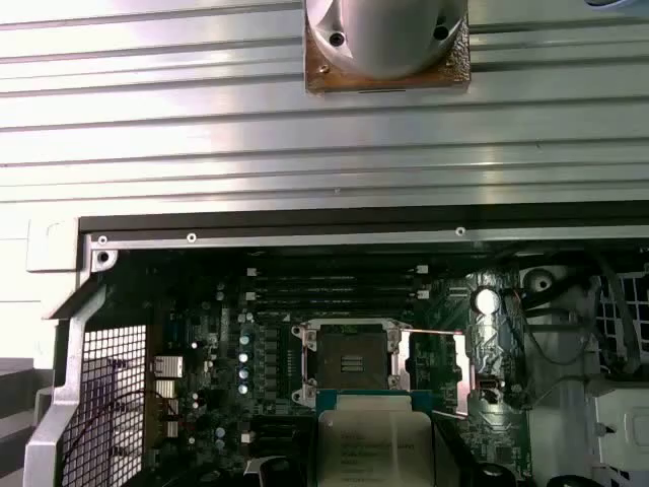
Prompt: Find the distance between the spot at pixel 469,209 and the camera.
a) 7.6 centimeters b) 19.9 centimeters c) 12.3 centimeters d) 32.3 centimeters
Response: b

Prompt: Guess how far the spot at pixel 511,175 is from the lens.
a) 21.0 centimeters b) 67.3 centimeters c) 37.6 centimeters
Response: c

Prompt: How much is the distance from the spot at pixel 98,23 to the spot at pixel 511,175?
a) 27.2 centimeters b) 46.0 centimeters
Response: b

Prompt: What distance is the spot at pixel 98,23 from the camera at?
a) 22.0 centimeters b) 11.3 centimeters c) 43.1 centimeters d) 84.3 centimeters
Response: c

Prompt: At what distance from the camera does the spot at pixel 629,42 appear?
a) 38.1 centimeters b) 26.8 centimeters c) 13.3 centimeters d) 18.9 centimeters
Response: a

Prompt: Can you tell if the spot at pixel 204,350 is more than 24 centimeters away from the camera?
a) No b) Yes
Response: b

